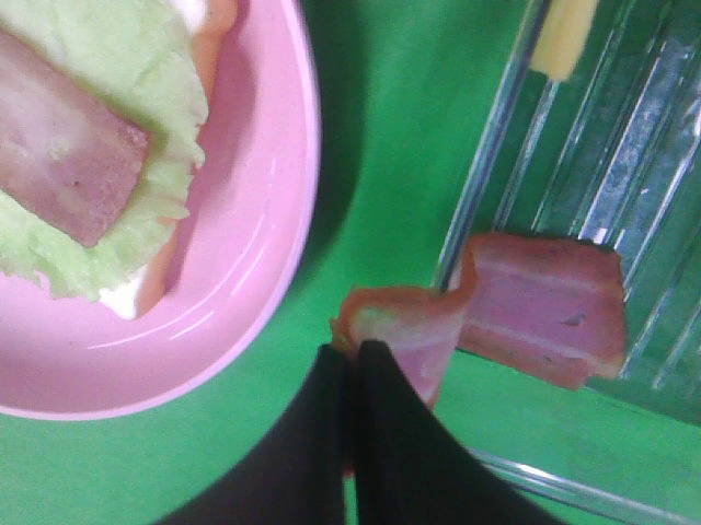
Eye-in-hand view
How far does the surface at (262, 313) sit from the surface at (528, 211)? Answer: 3.4 inches
How far from the camera would you say the surface at (528, 211) is? Answer: 6.6 inches
what depth is the surface at (345, 20) at Answer: 6.3 inches
